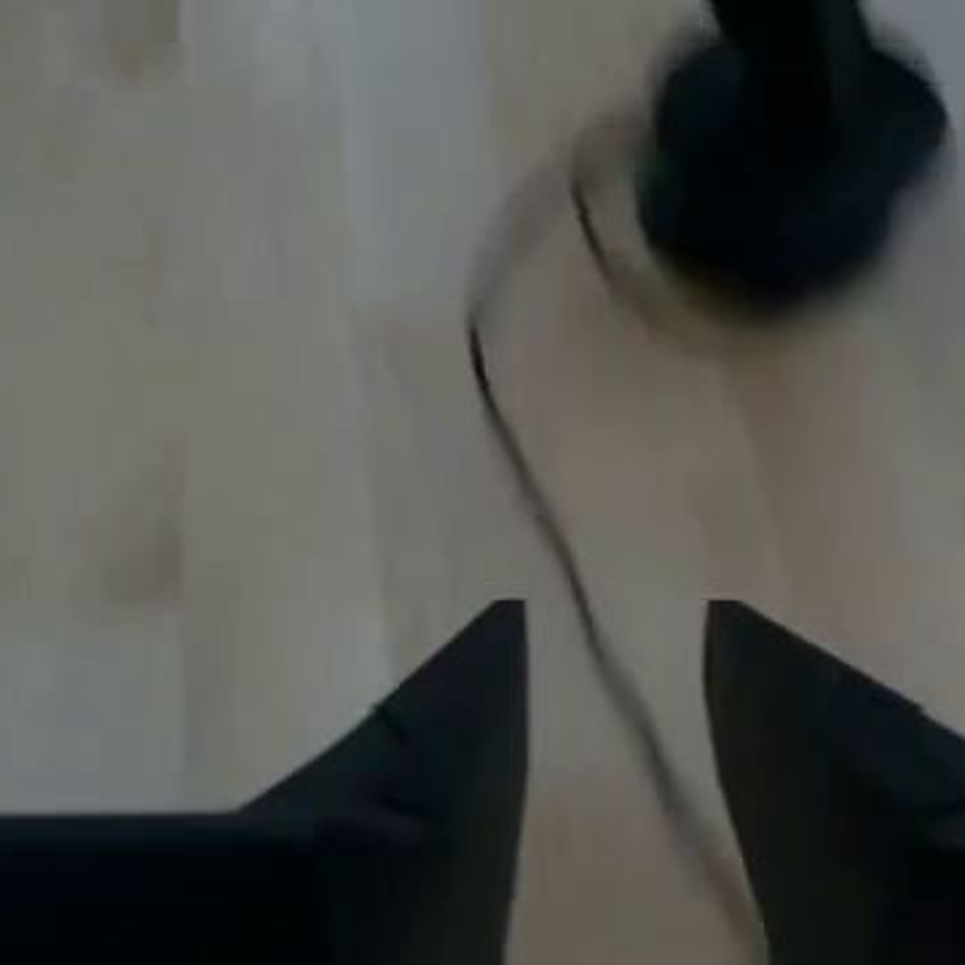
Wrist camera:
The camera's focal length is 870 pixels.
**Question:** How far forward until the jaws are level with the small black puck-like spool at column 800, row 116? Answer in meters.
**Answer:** 0.125 m from the fingertips.

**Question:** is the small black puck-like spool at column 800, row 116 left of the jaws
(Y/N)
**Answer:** N

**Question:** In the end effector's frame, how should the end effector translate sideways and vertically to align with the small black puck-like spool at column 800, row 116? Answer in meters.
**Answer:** Move the gripper 0.051 m right and 0.065 m up.

